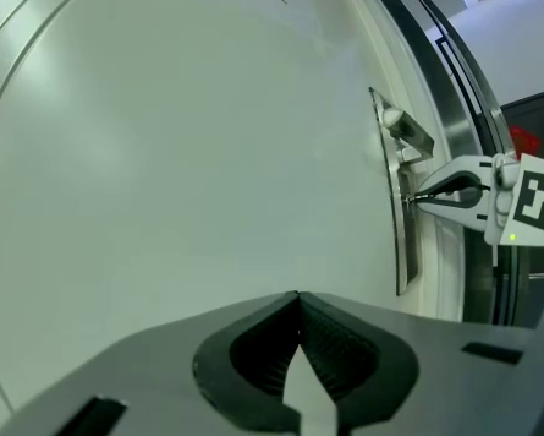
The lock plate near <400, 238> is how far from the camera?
Around 22.3 cm
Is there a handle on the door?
Yes, there is a metal handle on the door.
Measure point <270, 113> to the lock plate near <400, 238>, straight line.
Around 23.3 cm
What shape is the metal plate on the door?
A long, narrow rectangle
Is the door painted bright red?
No, it's pale
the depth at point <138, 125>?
Around 10.7 cm
